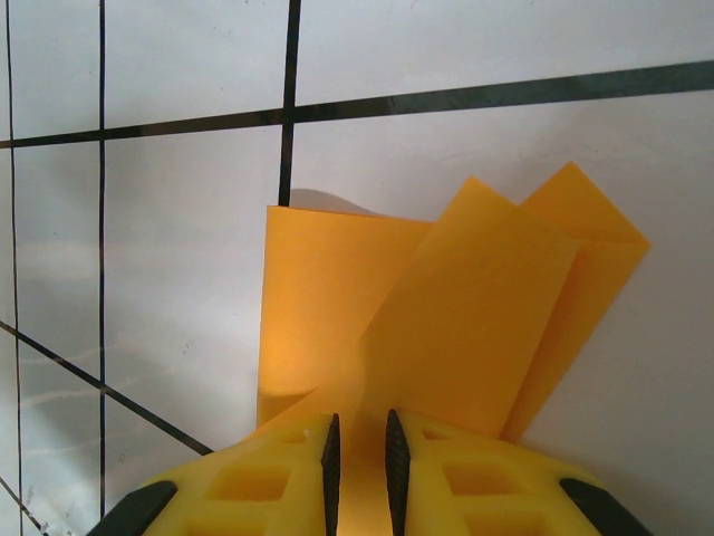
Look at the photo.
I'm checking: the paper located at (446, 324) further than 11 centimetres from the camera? no
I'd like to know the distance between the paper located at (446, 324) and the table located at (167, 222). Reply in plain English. About 10.1 centimetres.
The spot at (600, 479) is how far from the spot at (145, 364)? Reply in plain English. Roughly 14.3 centimetres in a straight line.
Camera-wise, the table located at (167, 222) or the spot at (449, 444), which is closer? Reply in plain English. The spot at (449, 444) sits closer.
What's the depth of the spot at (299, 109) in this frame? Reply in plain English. The depth is 10.5 centimetres.
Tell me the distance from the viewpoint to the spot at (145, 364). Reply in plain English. About 15.6 centimetres from the camera.
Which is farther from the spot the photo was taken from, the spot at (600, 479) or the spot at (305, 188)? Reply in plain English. Farther: the spot at (305, 188)
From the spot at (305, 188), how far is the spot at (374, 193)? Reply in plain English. Around 2.0 centimetres.
